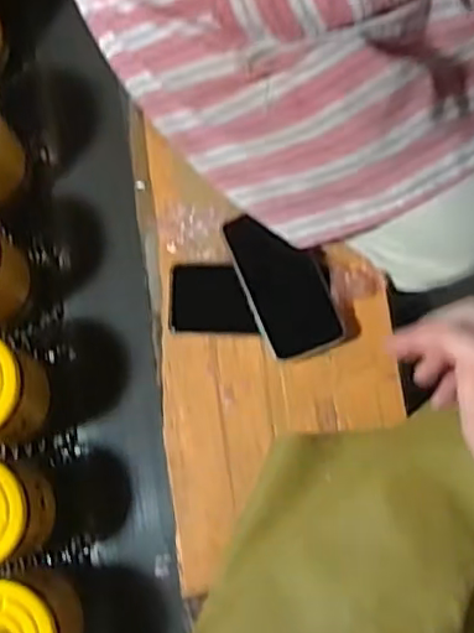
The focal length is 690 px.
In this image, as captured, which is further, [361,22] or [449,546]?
[361,22]

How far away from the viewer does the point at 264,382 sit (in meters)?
0.715

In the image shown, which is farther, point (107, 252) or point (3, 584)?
point (107, 252)

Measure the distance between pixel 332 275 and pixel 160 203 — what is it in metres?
0.201

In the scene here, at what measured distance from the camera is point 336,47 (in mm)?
618

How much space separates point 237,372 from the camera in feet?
2.352

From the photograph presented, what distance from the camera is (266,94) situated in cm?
63.6

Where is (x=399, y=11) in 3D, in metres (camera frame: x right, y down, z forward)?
(0.136, -0.257, 0.648)

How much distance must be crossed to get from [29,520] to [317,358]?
0.326 meters

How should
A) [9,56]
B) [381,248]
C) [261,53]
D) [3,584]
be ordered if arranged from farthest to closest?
[9,56] → [381,248] → [261,53] → [3,584]

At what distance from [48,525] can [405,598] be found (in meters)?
0.322

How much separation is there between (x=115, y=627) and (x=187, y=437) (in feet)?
0.771

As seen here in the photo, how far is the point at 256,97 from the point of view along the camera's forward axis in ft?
2.091

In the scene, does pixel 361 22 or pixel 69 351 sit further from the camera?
pixel 69 351

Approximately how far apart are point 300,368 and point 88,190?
304 millimetres

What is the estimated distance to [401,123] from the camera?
628 mm

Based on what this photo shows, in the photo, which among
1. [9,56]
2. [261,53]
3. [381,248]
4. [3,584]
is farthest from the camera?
[9,56]

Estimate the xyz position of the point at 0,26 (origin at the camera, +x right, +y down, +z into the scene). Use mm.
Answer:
(-254, -306, 764)

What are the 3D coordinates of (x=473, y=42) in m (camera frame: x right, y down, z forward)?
(0.213, -0.246, 0.696)

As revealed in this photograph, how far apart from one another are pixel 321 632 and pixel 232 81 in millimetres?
476

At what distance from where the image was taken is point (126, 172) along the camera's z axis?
2.542 feet

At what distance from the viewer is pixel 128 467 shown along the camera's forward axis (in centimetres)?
70.0

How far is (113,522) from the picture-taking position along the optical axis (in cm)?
69.0
